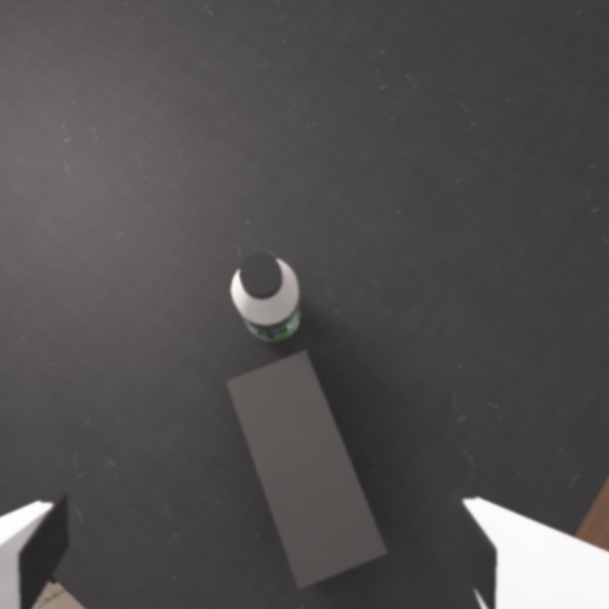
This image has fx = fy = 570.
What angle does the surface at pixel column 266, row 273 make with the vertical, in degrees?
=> approx. 90 degrees
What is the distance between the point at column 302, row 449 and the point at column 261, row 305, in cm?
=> approx. 10.8 centimetres
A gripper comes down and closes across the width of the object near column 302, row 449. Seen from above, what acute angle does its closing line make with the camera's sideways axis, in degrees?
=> approx. 18 degrees
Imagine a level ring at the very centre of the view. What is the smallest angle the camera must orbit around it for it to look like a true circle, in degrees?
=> approx. 13 degrees
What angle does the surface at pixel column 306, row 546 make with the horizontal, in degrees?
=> approx. 0 degrees
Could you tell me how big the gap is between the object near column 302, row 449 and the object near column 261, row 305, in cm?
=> approx. 2.6 centimetres
